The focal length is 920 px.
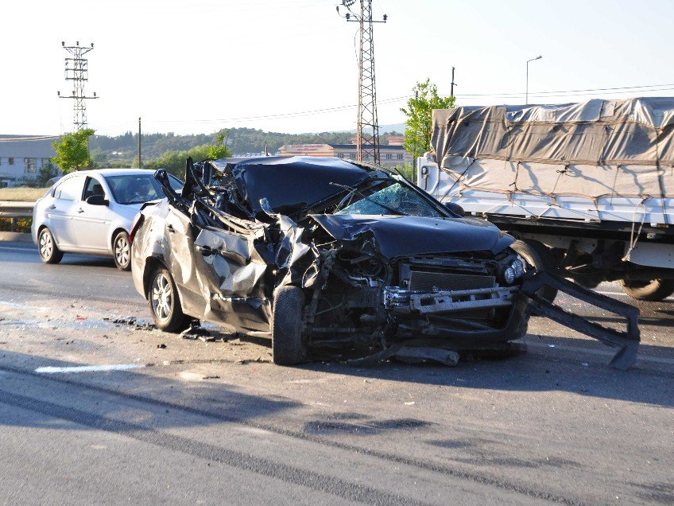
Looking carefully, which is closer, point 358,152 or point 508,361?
point 508,361

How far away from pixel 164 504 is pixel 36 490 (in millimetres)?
717

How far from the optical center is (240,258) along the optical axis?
7.87 metres

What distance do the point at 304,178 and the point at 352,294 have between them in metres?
1.91

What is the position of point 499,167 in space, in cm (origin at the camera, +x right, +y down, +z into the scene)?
(206, -108, 1158)

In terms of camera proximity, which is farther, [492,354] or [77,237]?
[77,237]

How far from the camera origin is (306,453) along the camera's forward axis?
16.7 ft

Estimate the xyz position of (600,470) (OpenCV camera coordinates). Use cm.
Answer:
(137, 113, 473)

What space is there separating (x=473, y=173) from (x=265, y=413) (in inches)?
262

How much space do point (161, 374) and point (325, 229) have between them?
172cm

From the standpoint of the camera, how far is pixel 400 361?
749 cm

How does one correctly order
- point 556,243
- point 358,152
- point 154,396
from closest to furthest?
point 154,396 → point 556,243 → point 358,152

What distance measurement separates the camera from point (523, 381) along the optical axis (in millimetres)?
6873

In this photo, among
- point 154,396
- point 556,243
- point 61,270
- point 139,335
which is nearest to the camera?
point 154,396

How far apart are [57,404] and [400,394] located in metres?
2.35

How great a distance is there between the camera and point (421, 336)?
7.16 metres

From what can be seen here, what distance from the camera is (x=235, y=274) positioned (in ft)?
25.9

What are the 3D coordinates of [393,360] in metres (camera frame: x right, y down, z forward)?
(0.46, 0.87, 7.51)

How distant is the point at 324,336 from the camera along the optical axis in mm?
7341

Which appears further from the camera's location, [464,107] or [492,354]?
[464,107]

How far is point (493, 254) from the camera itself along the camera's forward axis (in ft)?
24.4

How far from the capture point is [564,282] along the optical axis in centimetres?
752

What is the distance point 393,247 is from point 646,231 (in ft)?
13.3
